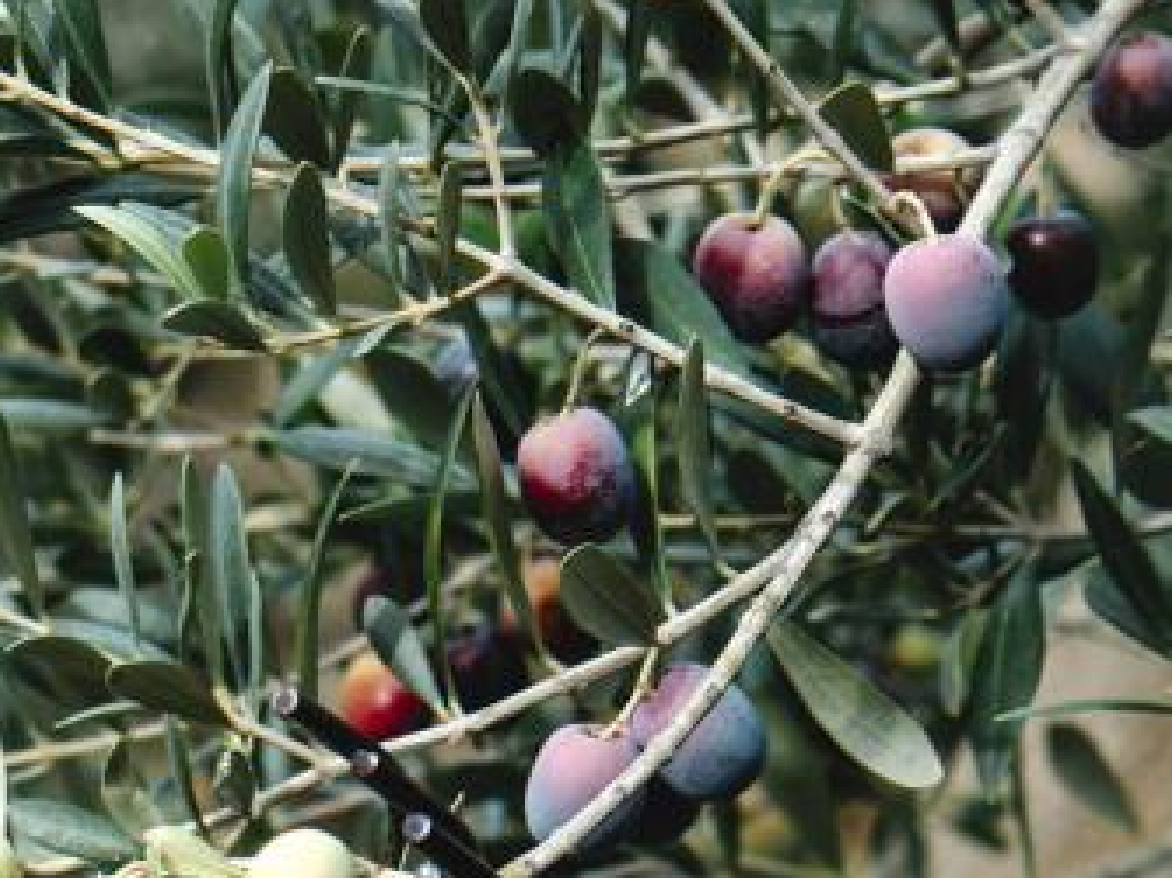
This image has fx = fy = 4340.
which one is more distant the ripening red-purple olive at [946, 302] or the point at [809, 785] the point at [809, 785]
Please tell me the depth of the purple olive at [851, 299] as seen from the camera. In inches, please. 28.0 in
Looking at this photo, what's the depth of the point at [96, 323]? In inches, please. 36.7 in
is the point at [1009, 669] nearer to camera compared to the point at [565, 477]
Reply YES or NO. NO
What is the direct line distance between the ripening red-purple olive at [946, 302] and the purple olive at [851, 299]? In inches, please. 2.3 in
